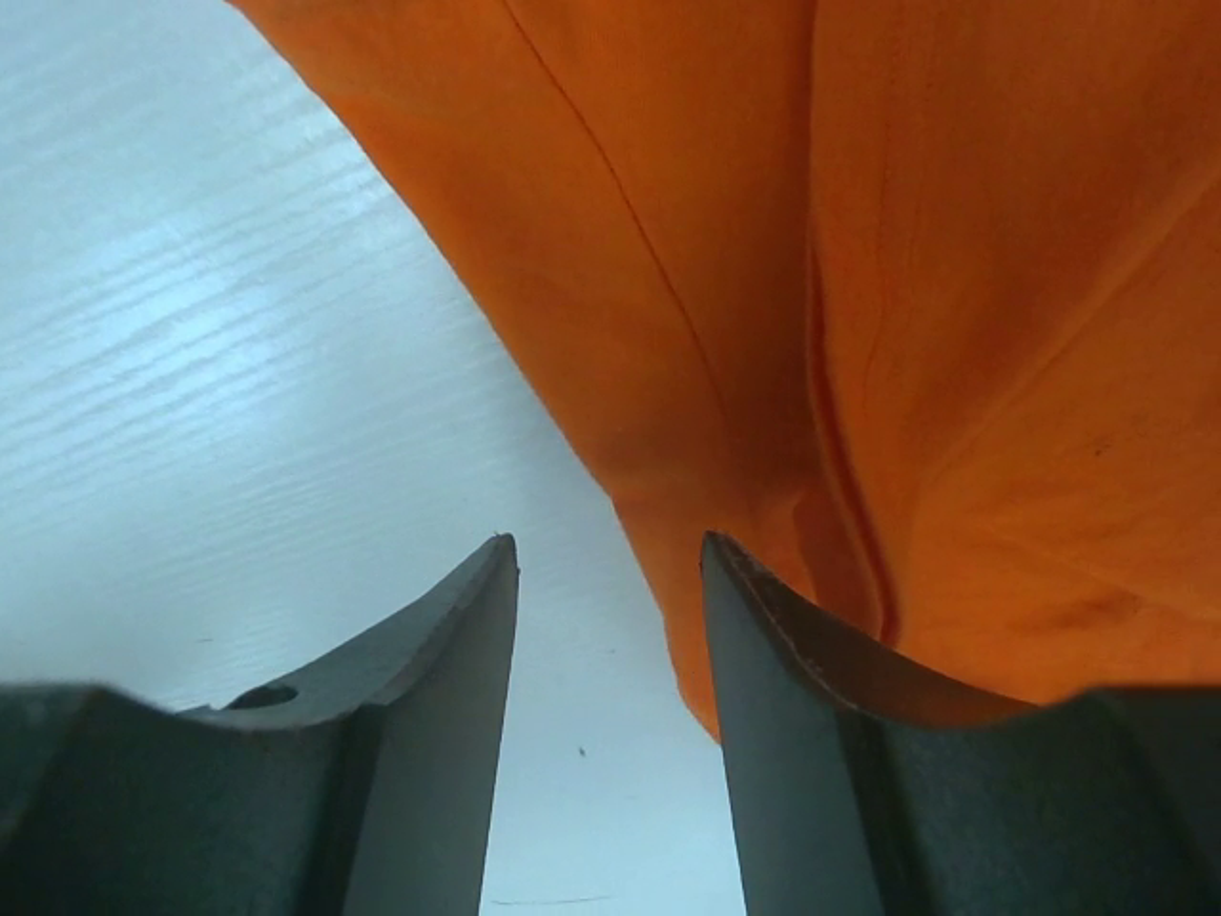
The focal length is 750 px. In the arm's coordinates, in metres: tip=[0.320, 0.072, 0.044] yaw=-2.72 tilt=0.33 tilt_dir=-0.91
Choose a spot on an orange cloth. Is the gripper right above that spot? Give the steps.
Orange cloth: at (849, 277)
Spot straight below the gripper: (617, 477)
Error right in the image ≈ 0.044 m
Error up in the image ≈ 0.049 m
Image right, in the arm's axes = (cos(yaw), sin(yaw)) = (cos(-2.72), sin(-2.72)) = (-0.912, -0.409)
Image up, in the arm's axes = (-sin(yaw), cos(yaw)) = (0.409, -0.912)
Move = error right · image right + error up · image up = 0.044 · (-0.912, -0.409) + 0.049 · (0.409, -0.912) = (-0.020, -0.063) m
Target = tip + move = (0.320, 0.072) + (-0.020, -0.063) = (0.300, 0.009) m
Length of the move = √((-0.020)² + (-0.063)²) = 0.066 m
Lined up (within 0.02 m)? 0.066 ≥ 0.02, so no
